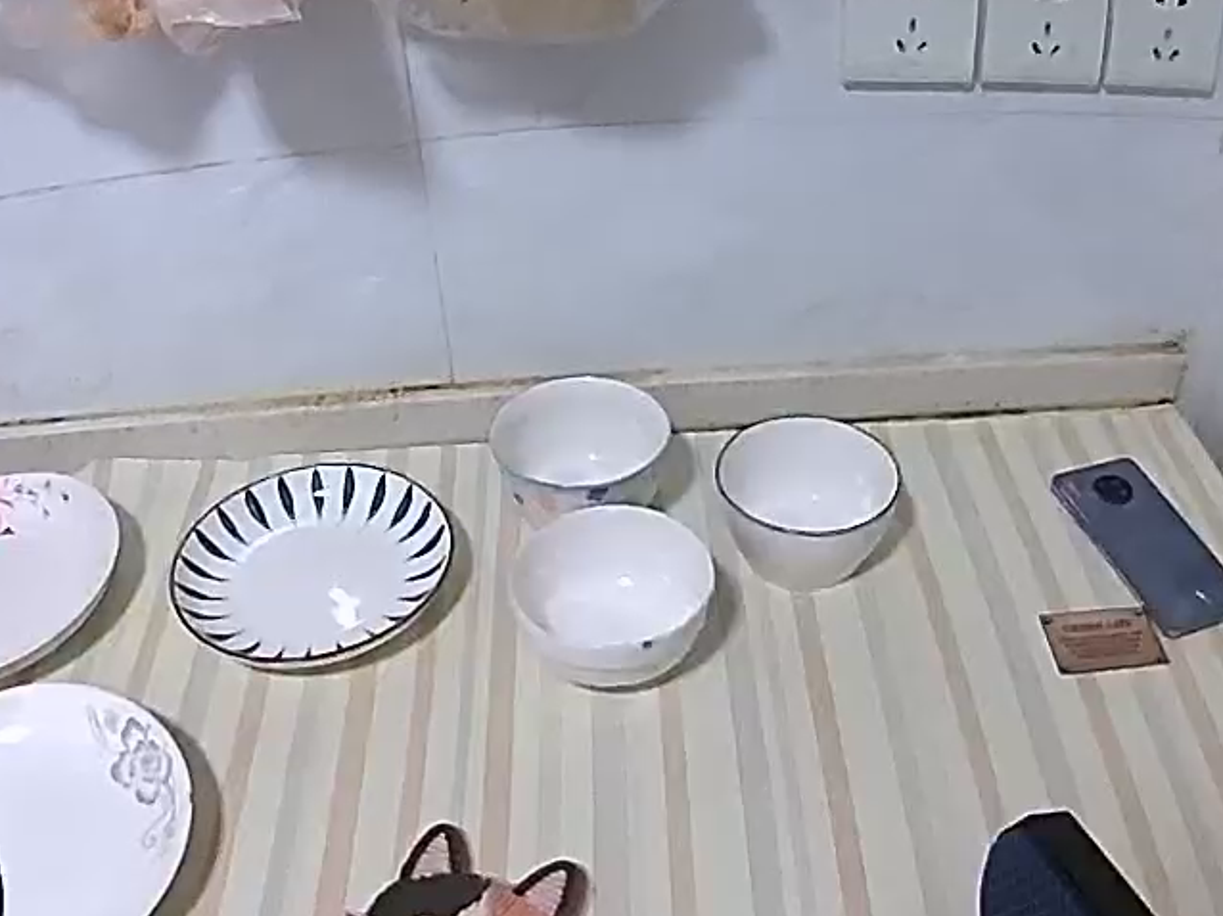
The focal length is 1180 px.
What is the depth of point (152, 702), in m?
0.689
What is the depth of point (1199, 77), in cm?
64.9
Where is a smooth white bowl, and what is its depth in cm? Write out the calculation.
Position in the image: (577, 437)
Edge pixels: (497, 460), (668, 426)
Size in pixels = sqrt((668 - 497)^2 + (460 - 426)^2) = 174 px
Physical size ≈ 11.2 cm
Distance = focal length * physical size / size in pixels = 1180 * 11.2 / 174 = 76.0 cm
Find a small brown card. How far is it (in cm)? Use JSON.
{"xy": [1089, 637], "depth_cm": 64.2}
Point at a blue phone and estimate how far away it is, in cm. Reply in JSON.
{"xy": [1110, 499], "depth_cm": 72.5}
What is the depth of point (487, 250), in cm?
76.6
